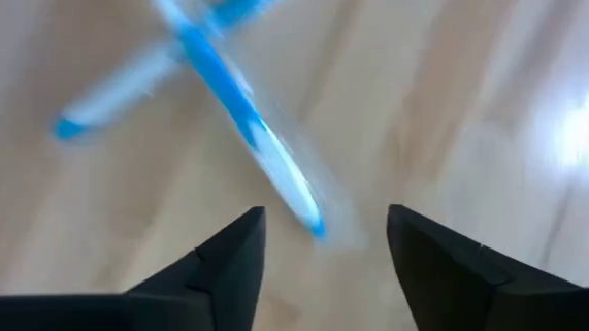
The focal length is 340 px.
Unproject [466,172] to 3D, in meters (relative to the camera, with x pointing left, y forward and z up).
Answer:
(-0.101, 0.194, -0.004)

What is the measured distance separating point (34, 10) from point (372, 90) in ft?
0.500

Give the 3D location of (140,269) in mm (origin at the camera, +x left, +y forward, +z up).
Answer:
(70, 155, -48)

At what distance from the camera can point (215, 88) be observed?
0.153 metres

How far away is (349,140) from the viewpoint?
0.174 metres

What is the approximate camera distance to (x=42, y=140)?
0.464 ft

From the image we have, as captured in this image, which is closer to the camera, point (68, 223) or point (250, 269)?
point (250, 269)

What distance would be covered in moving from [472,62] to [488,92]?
2.0cm

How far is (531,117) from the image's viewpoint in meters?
0.202

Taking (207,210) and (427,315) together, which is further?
(207,210)

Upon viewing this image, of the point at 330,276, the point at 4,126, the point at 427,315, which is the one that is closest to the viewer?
the point at 427,315

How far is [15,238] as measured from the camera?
0.142 m

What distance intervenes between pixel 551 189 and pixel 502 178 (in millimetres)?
40

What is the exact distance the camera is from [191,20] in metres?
0.149

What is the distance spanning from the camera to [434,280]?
0.076 meters

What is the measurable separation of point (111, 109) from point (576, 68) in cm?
26.6

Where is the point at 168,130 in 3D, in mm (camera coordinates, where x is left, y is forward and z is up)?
(56, 152, 16)

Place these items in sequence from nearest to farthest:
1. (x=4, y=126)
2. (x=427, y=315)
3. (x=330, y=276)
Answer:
(x=427, y=315) < (x=4, y=126) < (x=330, y=276)

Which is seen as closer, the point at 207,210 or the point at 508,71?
the point at 207,210

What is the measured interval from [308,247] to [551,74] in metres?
0.183

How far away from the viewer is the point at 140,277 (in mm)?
155

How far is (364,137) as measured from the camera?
17.6cm

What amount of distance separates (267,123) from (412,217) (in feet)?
0.297
